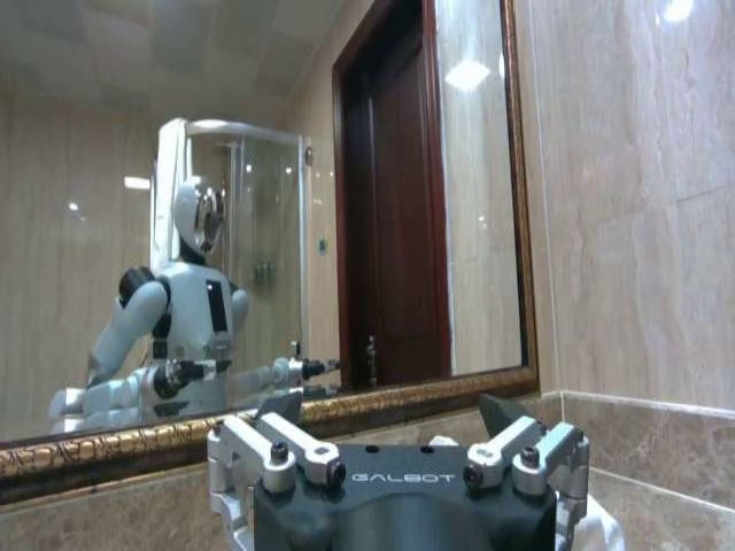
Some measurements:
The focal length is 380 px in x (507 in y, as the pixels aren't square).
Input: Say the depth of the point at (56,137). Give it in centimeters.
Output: The distance between the lens and the point at (56,137) is 234.9 centimeters.
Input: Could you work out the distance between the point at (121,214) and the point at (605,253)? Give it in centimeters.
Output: The real-world distance between the point at (121,214) and the point at (605,253) is approximately 271.8 centimeters.
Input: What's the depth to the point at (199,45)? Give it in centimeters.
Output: Looking through the camera, the point at (199,45) is about 227.5 centimeters away.
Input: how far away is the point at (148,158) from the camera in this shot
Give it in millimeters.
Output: In this image, the depth of the point at (148,158) is roughly 2469 millimeters.
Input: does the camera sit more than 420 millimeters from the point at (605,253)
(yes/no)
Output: Yes.
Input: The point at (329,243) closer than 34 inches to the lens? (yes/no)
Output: No.
